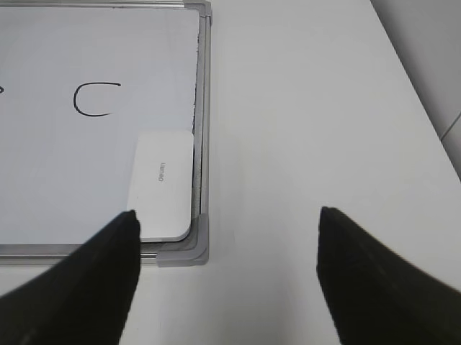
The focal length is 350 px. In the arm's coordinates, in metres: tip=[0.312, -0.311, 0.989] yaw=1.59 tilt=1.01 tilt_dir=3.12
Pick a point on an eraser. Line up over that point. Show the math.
Eraser: pixel (161, 183)
Where the gripper would land: (211, 331)
Gap right in the picture ≈ -0.052 m
Gap up in the picture ≈ 0.135 m
Picture right, in the arm's axes = (cos(yaw), sin(yaw)) = (cos(1.59), sin(1.59)) = (-0.019, 1.000)
Picture up, in the arm's axes = (-sin(yaw), cos(yaw)) = (-1.000, -0.019)
Move = gap right · picture right + gap up · picture up = -0.052 · (-0.019, 1.000) + 0.135 · (-1.000, -0.019) = (-0.134, -0.055) m
Goal = tip + move = (0.312, -0.311) + (-0.134, -0.055) = (0.178, -0.366) m
Distance to move = √((-0.134)² + (-0.055)²) = 0.145 m
Lined up to begin with (within 0.02 m)? 0.145 ≥ 0.02, so no
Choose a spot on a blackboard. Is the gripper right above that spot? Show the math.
Blackboard: pixel (44, 180)
Where the gripper would land: (211, 331)
Gap right in the picture ≈ -0.180 m
Gap up in the picture ≈ 0.150 m
Picture right, in the arm's axes = (cos(yaw), sin(yaw)) = (cos(1.59), sin(1.59)) = (-0.019, 1.000)
Picture up, in the arm's axes = (-sin(yaw), cos(yaw)) = (-1.000, -0.019)
Move = gap right · picture right + gap up · picture up = -0.180 · (-0.019, 1.000) + 0.150 · (-1.000, -0.019) = (-0.147, -0.183) m
Goal = tip + move = (0.312, -0.311) + (-0.147, -0.183) = (0.165, -0.494) m
Distance to move = √((-0.147)² + (-0.183)²) = 0.235 m
Lined up (within 0.02 m)? 0.235 ≥ 0.02, so no
